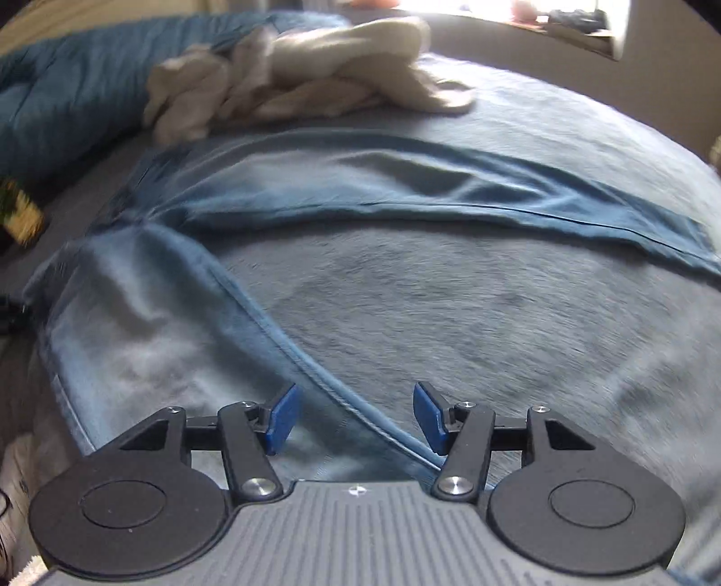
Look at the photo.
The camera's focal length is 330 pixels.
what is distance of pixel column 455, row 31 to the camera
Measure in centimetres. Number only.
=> 113.3
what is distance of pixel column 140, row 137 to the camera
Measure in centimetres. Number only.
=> 51.9
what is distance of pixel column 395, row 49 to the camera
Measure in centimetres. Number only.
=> 42.9
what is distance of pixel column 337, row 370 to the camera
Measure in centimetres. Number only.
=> 22.3
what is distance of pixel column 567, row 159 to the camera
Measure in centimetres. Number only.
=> 39.1
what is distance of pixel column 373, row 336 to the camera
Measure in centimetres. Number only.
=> 24.0
